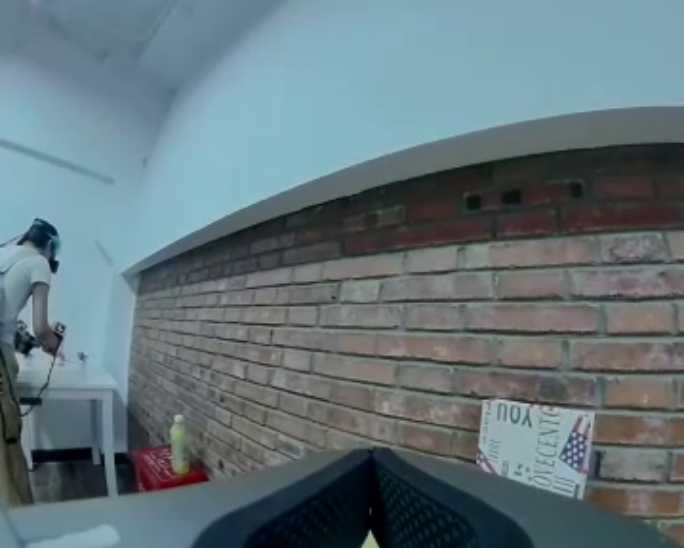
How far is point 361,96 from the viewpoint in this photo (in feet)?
2.00

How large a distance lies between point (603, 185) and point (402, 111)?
385 mm

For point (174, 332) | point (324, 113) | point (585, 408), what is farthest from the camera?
point (174, 332)

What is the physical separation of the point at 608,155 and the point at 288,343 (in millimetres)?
821

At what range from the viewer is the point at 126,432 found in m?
1.68

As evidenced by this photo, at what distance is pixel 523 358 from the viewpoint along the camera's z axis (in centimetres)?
40.0

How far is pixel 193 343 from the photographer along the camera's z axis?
1124mm

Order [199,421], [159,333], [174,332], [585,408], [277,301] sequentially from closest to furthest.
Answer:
[585,408] → [277,301] → [199,421] → [174,332] → [159,333]

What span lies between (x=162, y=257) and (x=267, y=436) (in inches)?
43.95

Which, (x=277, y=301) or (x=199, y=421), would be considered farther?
(x=199, y=421)

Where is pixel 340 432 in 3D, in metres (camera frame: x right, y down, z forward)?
(-0.010, 0.352, 0.582)

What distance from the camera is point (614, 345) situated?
0.32 metres

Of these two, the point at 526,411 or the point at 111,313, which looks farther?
the point at 111,313

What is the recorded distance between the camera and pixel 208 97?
4.708 ft

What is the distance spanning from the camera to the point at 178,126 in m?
1.71

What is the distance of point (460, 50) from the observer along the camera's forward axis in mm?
473

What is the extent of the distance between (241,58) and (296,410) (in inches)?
64.55

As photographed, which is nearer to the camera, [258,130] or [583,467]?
[583,467]

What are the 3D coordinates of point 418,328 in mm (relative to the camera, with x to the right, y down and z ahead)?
(146, 103, 534)

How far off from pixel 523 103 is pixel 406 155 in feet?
0.70

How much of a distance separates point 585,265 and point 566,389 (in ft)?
0.66

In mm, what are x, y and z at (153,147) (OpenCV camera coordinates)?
(-1563, -1074, 2155)

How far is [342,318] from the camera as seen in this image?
65.7 centimetres
